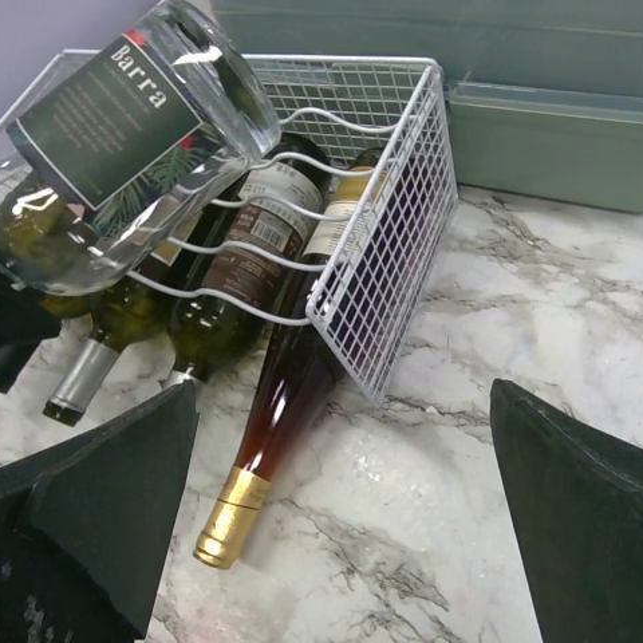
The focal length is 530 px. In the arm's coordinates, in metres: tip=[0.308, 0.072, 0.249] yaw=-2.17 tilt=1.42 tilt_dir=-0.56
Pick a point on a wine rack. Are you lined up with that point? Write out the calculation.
Wine rack: at (385, 255)
Where the gripper would land, going straight down: (438, 535)
Error right in the image: about -0.011 m
Error up in the image: about 0.160 m
Image right, in the arm's axes = (cos(yaw), sin(yaw)) = (cos(-2.17), sin(-2.17)) = (-0.564, -0.826)
Image up, in the arm's axes = (-sin(yaw), cos(yaw)) = (0.826, -0.564)
Move = error right * image right + error up * image up = -0.011 * (-0.564, -0.826) + 0.160 * (0.826, -0.564) = (0.138, -0.081) m
Goal = tip + move = (0.308, 0.072) + (0.138, -0.081) = (0.446, -0.009) m
Length of the move = sqrt(0.138^2 + (-0.081)^2) = 0.160 m
Lined up (within 0.02 m)? 0.160 >= 0.02, so no
